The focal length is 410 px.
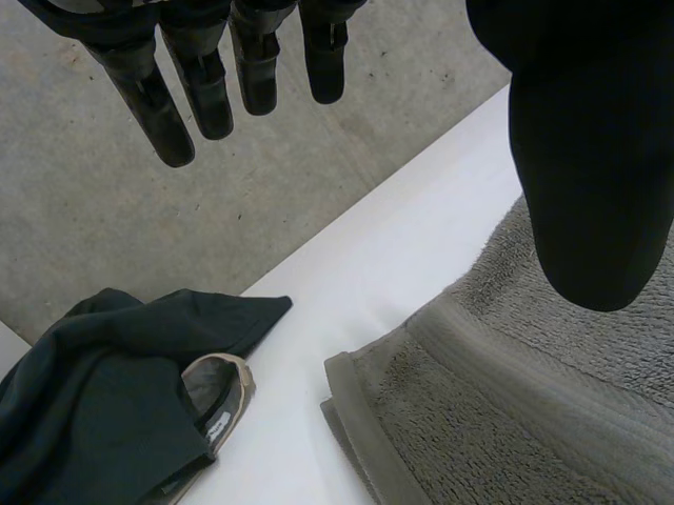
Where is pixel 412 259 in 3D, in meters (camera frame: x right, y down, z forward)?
(0.070, 0.003, 0.390)

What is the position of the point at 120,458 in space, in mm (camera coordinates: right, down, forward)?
(-157, 147, 297)

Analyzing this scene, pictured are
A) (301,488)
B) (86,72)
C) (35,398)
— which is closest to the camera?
(301,488)

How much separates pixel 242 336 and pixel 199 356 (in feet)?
0.18

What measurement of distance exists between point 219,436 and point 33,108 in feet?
1.71

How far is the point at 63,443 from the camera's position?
0.30 metres

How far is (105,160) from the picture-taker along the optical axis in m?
0.59

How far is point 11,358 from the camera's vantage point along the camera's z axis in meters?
0.57

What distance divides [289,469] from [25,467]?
184 mm

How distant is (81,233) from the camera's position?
0.60 m

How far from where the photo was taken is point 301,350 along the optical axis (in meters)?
0.38

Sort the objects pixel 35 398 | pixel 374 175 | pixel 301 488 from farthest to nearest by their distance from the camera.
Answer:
pixel 374 175, pixel 35 398, pixel 301 488

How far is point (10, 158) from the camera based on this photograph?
0.56 metres

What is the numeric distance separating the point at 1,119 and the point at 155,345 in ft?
1.42

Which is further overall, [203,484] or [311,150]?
[311,150]

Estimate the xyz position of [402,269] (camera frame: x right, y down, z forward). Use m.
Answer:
(0.060, 0.013, 0.383)

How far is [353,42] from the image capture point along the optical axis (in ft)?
2.13

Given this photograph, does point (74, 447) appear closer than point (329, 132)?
Yes

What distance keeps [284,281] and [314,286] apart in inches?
4.21

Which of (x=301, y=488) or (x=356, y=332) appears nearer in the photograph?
(x=301, y=488)

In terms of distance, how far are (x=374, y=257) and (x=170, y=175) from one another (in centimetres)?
35.9

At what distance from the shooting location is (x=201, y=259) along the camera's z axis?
65.6 cm

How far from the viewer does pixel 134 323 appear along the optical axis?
1.165 feet
